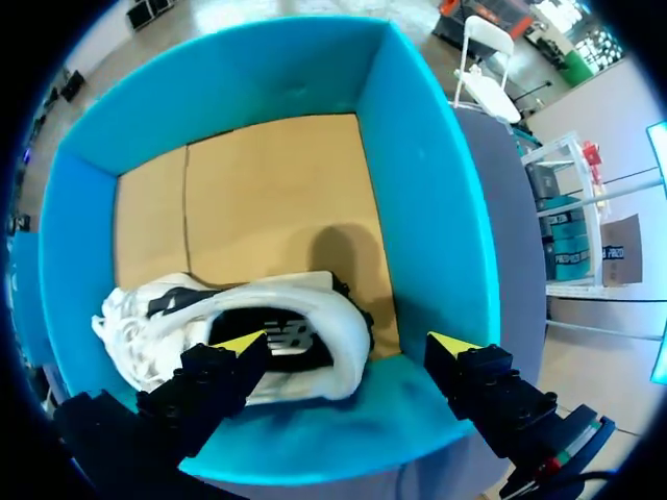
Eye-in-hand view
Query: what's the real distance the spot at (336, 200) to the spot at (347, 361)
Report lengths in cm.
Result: 16.3
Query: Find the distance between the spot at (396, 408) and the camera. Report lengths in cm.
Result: 12.8
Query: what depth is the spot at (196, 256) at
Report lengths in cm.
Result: 19.1
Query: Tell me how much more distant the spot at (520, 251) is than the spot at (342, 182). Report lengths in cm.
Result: 4.8
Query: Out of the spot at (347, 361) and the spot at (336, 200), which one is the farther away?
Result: spot at (336, 200)
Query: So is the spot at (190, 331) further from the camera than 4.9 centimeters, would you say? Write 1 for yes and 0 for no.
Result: 1
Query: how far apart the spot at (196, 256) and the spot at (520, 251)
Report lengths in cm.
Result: 43.8
